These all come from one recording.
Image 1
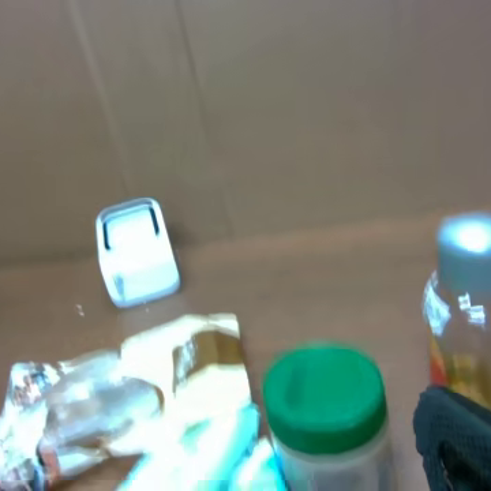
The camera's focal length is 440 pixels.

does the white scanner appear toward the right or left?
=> left
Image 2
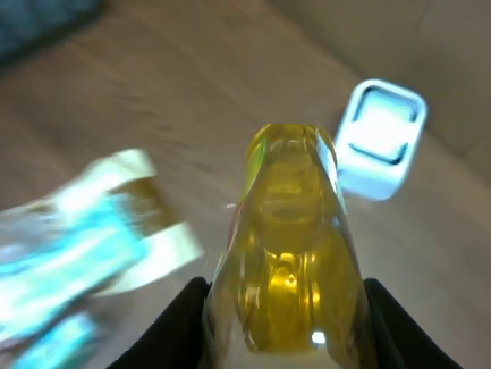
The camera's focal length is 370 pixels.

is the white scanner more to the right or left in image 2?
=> right
